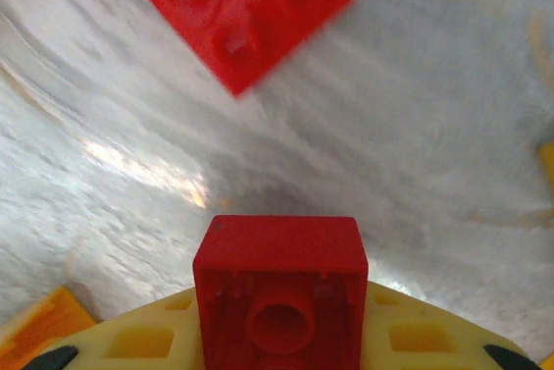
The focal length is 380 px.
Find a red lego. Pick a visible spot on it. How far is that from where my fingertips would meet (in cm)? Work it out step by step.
Where the fingertips would meet: pixel (280, 304), depth ~ 9.3 cm
Red lego: pixel (279, 279), depth ~ 7.0 cm
Ahead = object depth - fingertip depth = 7.0 - 9.3 = -2.3 cm
Right of the fingertips ~ 0.0 cm
Down from the fingertips ~ -1.3 cm
Straight-line distance = sqrt(ahead**2 + right**2 + down**2) = sqrt((-2.3)**2 + 0.0**2 + (-1.3)**2) = 2.6 cm
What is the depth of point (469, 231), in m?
0.102
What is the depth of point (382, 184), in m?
0.101
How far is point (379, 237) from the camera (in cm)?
10.5
